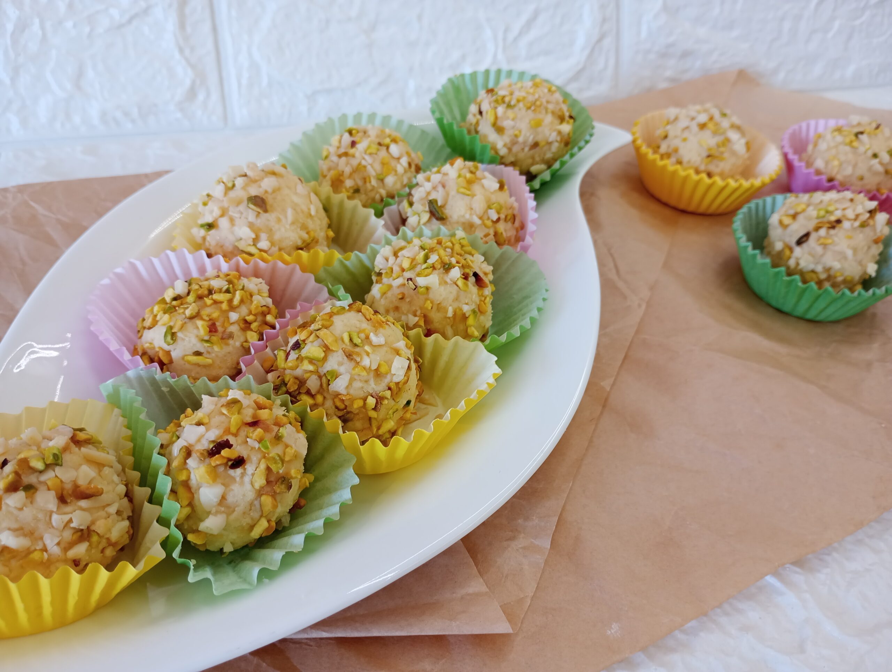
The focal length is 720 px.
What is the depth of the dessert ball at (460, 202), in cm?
24.1
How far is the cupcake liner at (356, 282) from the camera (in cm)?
22.0
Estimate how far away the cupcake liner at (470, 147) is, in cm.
29.0
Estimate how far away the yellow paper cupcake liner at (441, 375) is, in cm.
19.2
